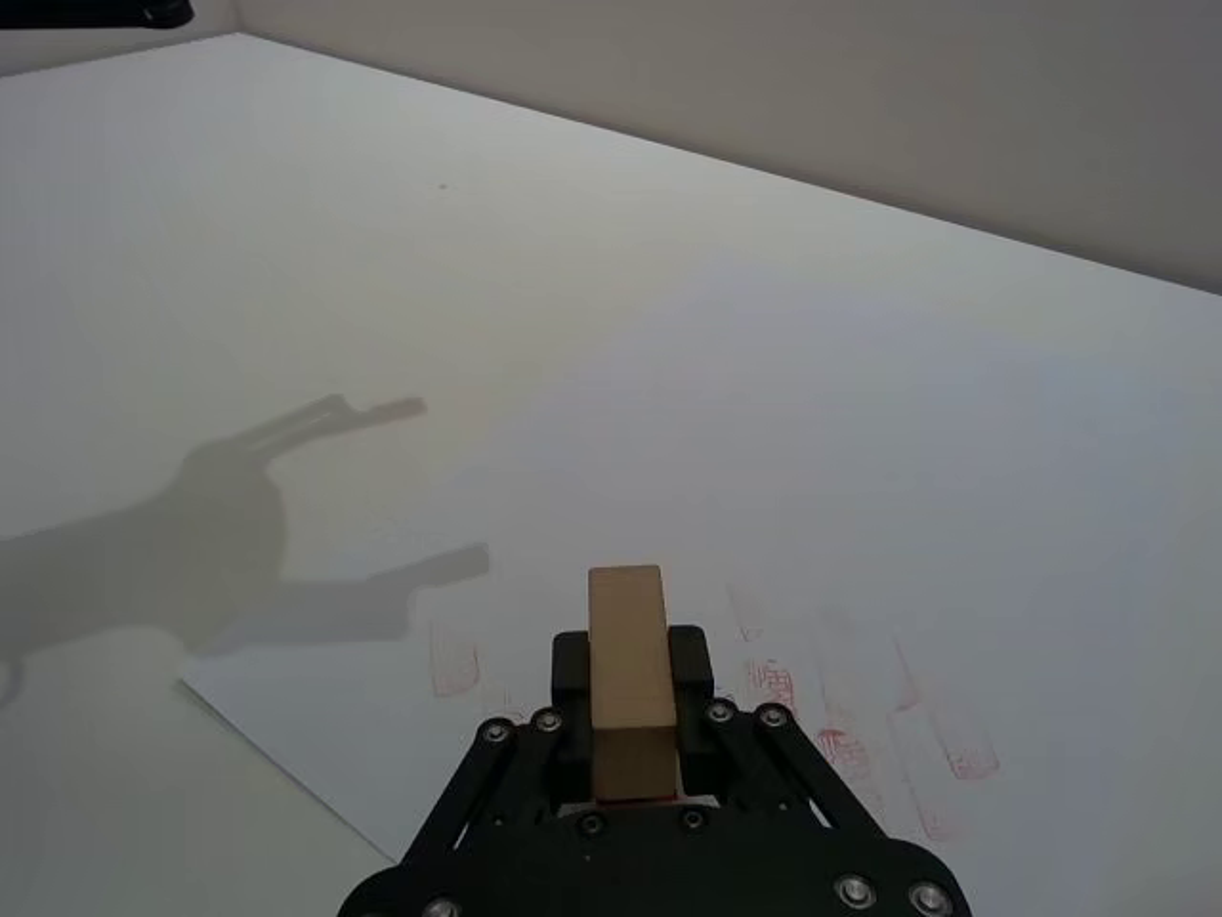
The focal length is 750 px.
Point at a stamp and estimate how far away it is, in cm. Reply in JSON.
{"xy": [629, 665], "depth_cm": 15.9}
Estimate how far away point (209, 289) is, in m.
0.349
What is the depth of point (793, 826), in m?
0.108
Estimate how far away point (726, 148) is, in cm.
47.2
